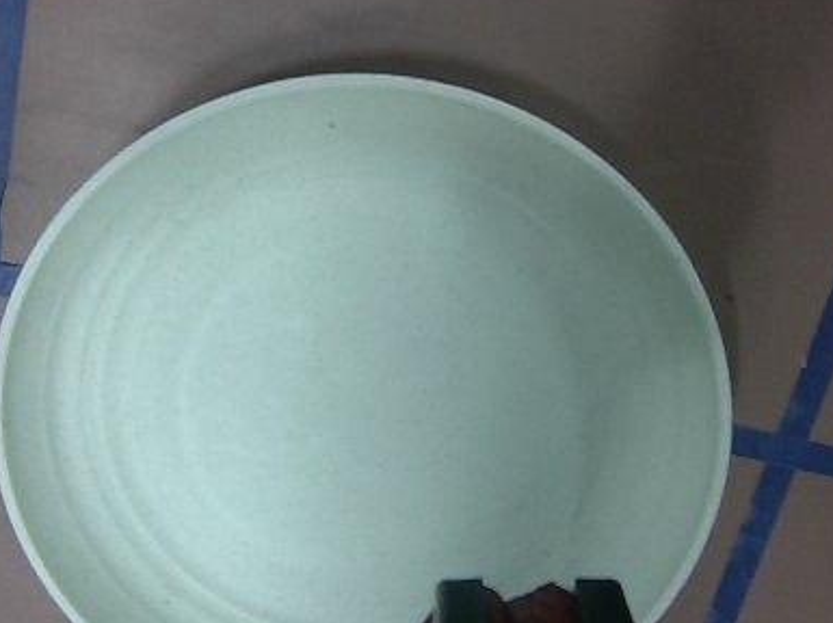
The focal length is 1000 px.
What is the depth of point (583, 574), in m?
0.301
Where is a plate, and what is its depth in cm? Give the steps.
Position in the image: (353, 345)
Edges: (12, 516), (694, 270)
Apparent size = √((694 − 12)² + (516 − 270)²) = 725 px
True size ≈ 19.6 cm
Depth = focal length × true size ÷ apparent size = 1000 × 19.6 ÷ 725 = 27.0 cm
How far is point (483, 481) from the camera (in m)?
0.299
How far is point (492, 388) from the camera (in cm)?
29.0
